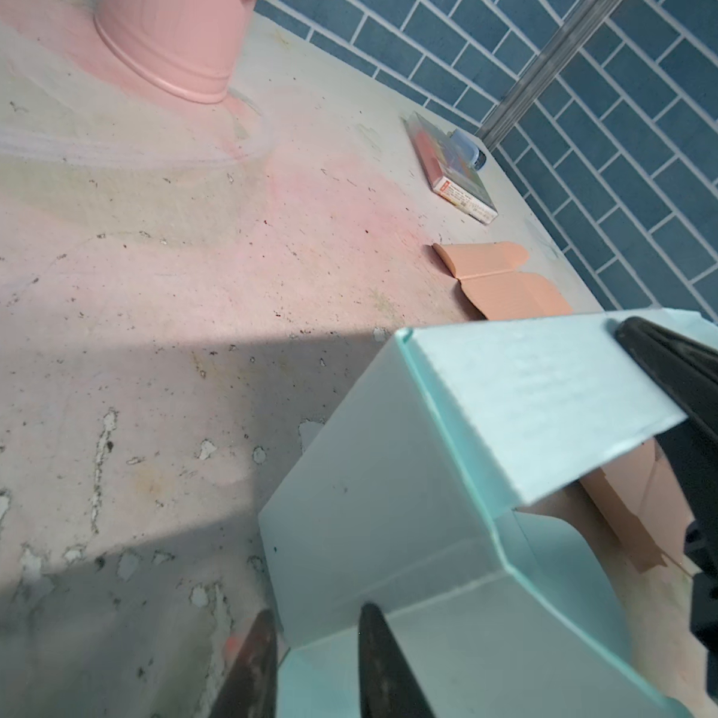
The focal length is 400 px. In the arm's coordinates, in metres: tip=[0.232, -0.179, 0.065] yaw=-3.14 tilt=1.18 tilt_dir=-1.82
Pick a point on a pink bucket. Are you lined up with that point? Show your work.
Pink bucket: pixel (178, 40)
Where the gripper would land if lowered vertically: (219, 654)
Gap right in the image ~ -0.086 m
Gap up in the image ~ 0.308 m
Image right, in the arm's axes = (cos(yaw), sin(yaw)) = (cos(-3.14), sin(-3.14)) = (-1.000, -0.002)
Image up, in the arm's axes = (-sin(yaw), cos(yaw)) = (0.002, -1.000)
Move = gap right * image right + gap up * image up = -0.086 * (-1.000, -0.002) + 0.308 * (0.002, -1.000) = (0.087, -0.308) m
Target = tip + move = (0.232, -0.179) + (0.087, -0.308) = (0.319, -0.487) m
Length of the move = sqrt(0.087**2 + (-0.308)**2) = 0.320 m
Lined up (within 0.02 m)? 0.320 >= 0.02, so no
